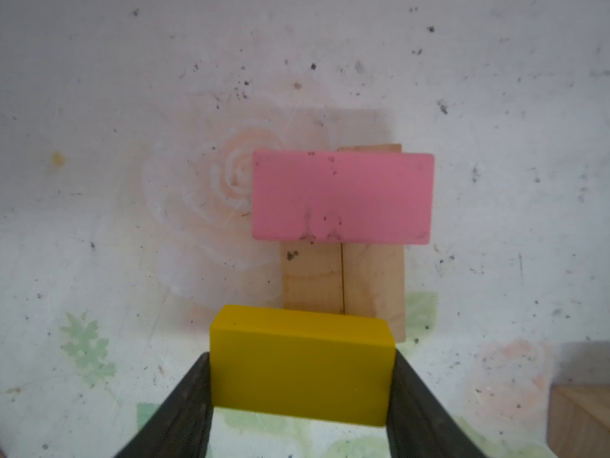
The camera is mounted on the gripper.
Tell me the distance between the surface at column 363, row 185 and the pink block seen at column 342, row 196. Report lengths in centimetres.
about 0.8 cm

Tell me the distance between the surface at column 89, row 170 and the yellow block seen at column 299, row 341. Report lengths in centimetres.
about 11.6 cm

Tell me the distance between the surface at column 483, row 371 and the surface at column 591, row 395. Report lengths in centimetres.
about 4.3 cm

Tell me the distance between the surface at column 18, row 129 and the surface at column 63, row 224. Report lengths in centimetres.
about 4.4 cm

What's the depth to the yellow block seen at column 299, row 341? Report lengths in centimetres.
about 8.4 cm

Which sits further from the lens, the pink block seen at column 342, row 196 or the surface at column 504, row 189?
the surface at column 504, row 189

